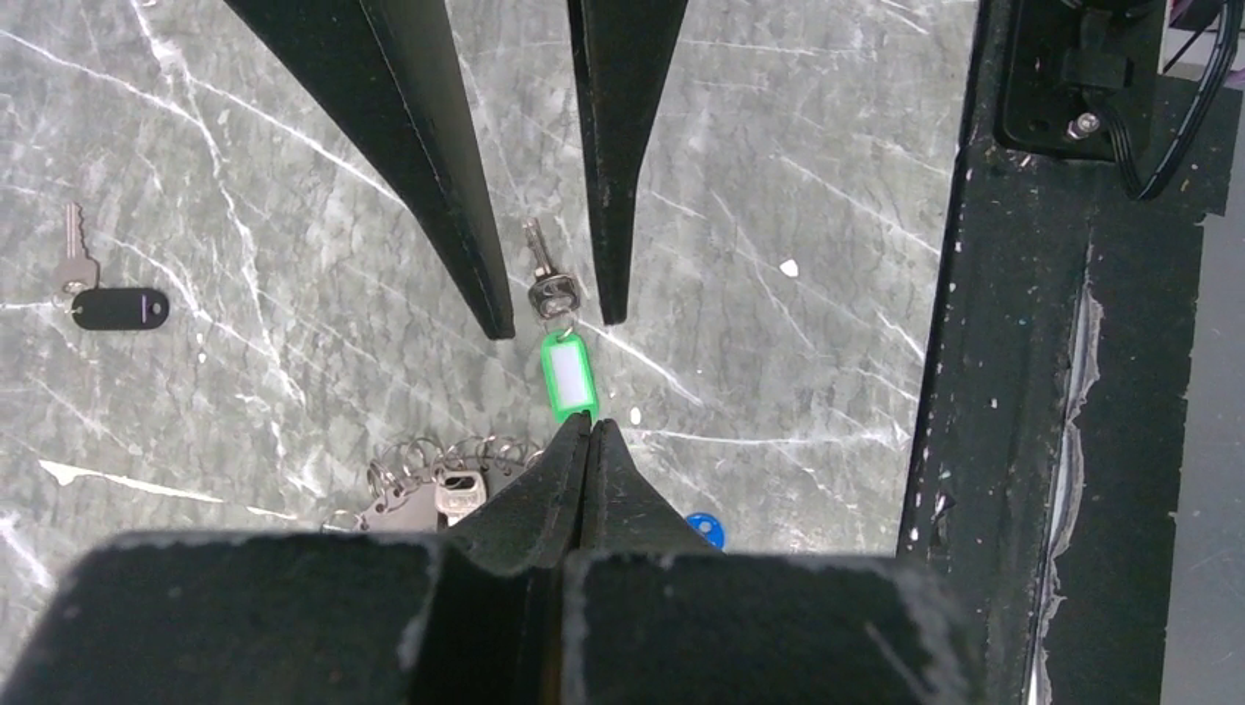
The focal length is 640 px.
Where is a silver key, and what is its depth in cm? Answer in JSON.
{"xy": [80, 268], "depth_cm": 33.5}
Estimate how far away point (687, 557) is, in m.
0.034
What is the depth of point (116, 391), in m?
0.327
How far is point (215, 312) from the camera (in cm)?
33.0
